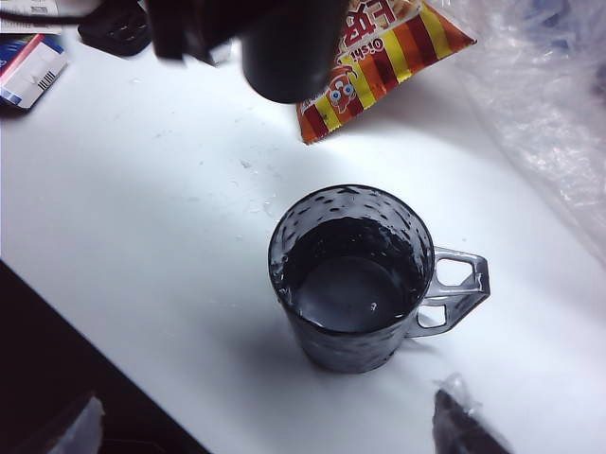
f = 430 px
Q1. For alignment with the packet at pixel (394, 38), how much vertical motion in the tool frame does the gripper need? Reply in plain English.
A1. Just 1.2 in up.

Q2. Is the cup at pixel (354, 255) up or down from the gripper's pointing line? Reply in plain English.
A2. You'd move down.

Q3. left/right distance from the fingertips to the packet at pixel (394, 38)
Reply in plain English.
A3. I'd say 2.7 in to the right.

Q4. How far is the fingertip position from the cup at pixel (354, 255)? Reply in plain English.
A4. roughly 7.4 in

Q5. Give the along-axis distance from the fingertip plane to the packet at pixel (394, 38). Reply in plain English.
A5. 11.5 in more.

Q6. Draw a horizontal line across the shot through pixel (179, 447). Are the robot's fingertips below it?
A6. No.

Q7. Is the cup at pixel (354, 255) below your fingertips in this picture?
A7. No.

